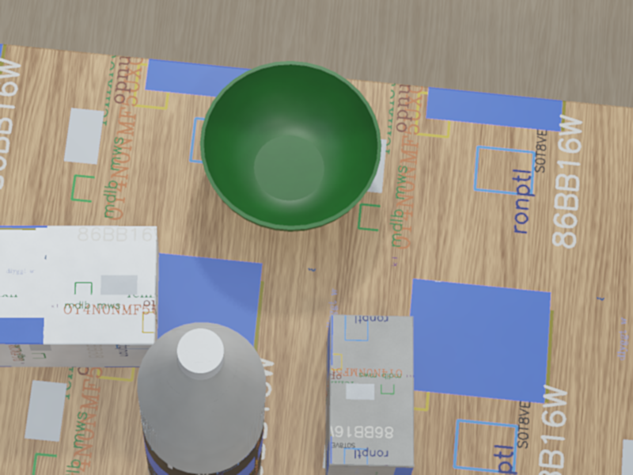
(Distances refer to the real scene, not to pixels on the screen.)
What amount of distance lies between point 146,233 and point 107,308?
0.068m

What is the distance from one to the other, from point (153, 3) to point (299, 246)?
2.952 feet

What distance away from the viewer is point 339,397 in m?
1.665

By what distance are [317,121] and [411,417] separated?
28.4cm

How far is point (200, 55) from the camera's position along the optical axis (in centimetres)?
260.0

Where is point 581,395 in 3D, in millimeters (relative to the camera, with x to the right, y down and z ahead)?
(210, 125, 1753)

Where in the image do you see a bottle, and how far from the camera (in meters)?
(202, 402), 1.459 meters

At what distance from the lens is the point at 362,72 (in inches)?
102.39

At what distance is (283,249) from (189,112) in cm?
14.3

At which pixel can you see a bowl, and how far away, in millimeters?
(290, 146), 1811 millimeters

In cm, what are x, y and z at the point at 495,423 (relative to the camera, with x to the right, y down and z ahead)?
(14.2, 14.7, 174.3)

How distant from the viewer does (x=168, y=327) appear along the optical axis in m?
1.759

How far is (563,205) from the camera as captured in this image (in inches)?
71.15

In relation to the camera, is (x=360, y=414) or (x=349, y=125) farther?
(x=349, y=125)

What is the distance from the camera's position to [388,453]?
5.420 ft

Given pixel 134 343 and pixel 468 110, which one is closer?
pixel 134 343

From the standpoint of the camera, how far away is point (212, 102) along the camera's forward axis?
176.5 cm

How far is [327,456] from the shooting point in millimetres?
1675
